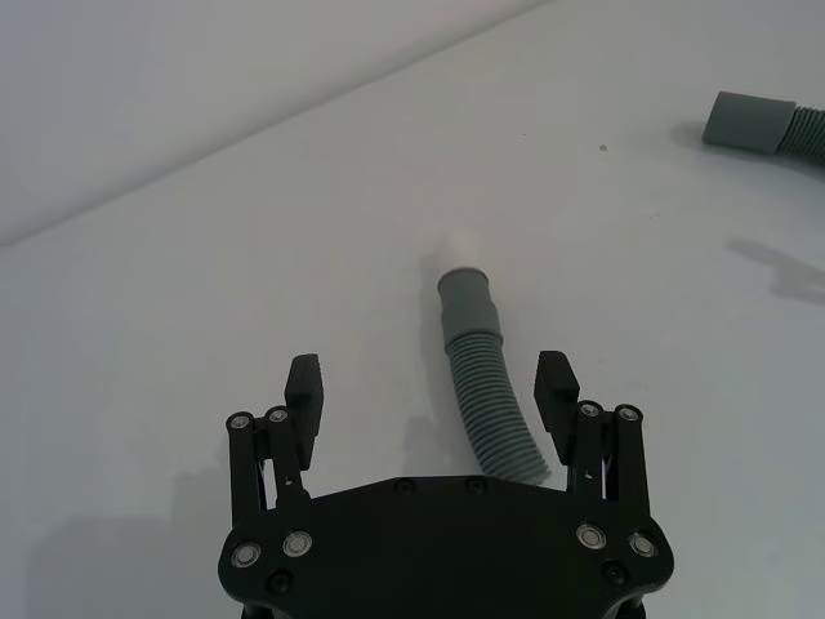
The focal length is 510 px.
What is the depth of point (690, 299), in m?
0.257
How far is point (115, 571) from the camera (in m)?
0.228
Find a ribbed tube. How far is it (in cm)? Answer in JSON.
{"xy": [803, 141], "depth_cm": 29.2}
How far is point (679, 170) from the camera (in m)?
0.311
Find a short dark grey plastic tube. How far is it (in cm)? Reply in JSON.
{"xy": [508, 454], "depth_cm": 18.8}
